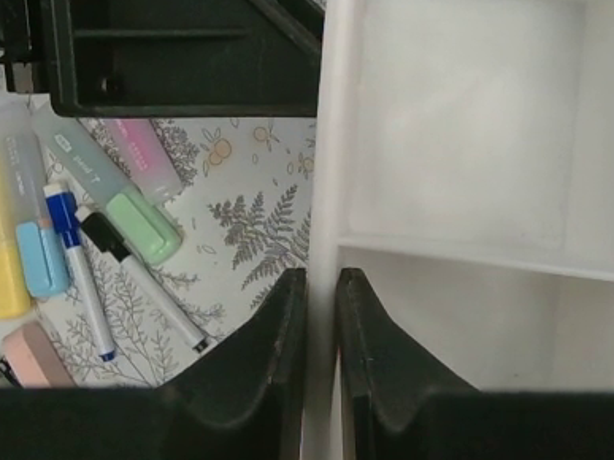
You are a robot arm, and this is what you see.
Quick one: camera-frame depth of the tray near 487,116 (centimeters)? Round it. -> 15 centimeters
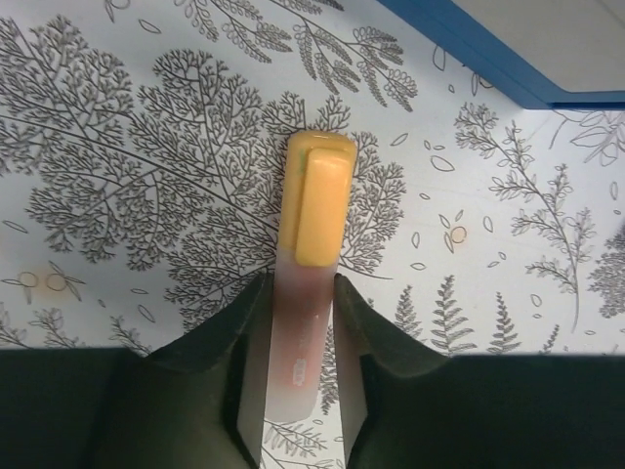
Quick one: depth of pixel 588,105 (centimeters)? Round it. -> 12 centimeters
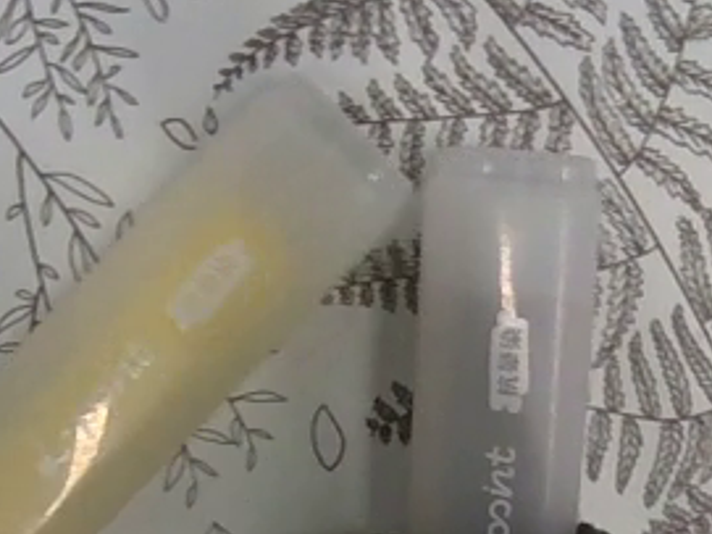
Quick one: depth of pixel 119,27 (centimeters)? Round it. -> 15 centimeters
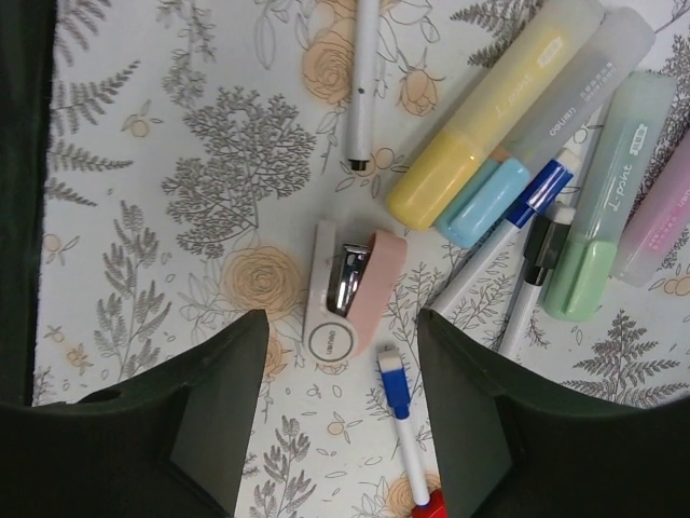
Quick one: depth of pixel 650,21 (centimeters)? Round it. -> 18 centimeters
